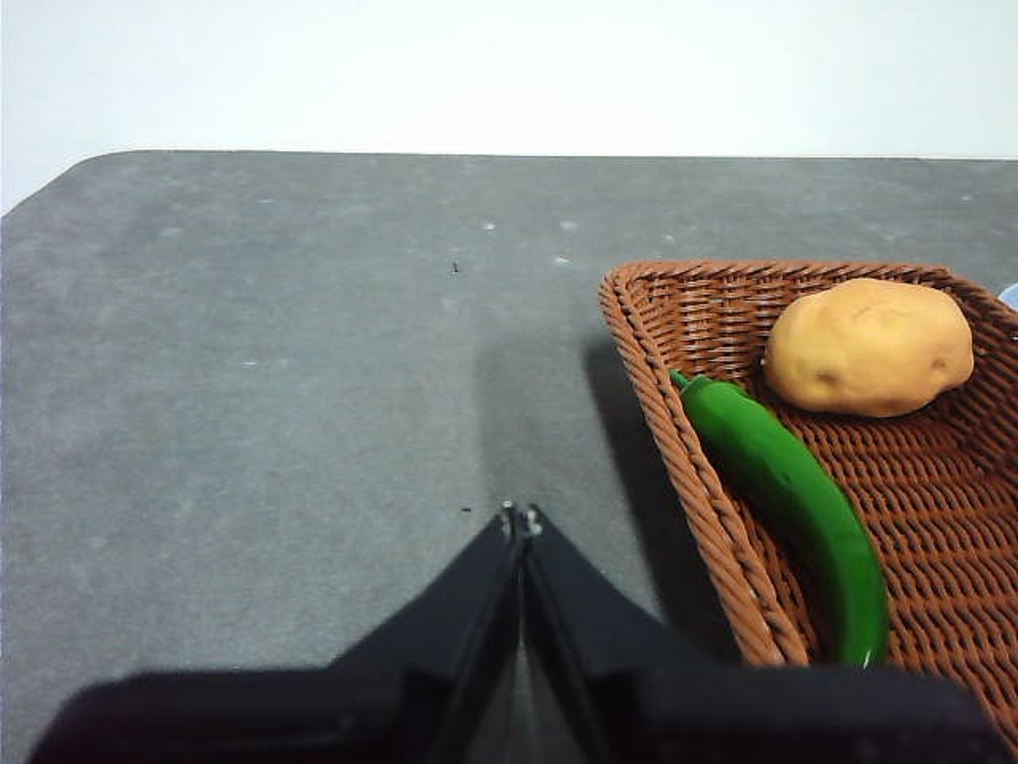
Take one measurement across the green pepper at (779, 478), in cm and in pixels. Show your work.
True span ≈ 12.5 cm
Edge pixels: (723, 382), (884, 659)
Apparent span = √((884 − 723)² + (659 − 382)²) = 320 px
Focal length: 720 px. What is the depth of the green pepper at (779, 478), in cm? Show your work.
Depth = focal length × true span / apparent span = 720 × 12.5 / 320 = 28.1 cm
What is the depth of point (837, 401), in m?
0.326
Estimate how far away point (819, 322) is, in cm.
32.4
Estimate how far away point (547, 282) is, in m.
0.491
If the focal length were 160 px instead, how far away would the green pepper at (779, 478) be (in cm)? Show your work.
Depth = focal length × true span / apparent span = 160 × 12.5 / 320 = 6.2 cm
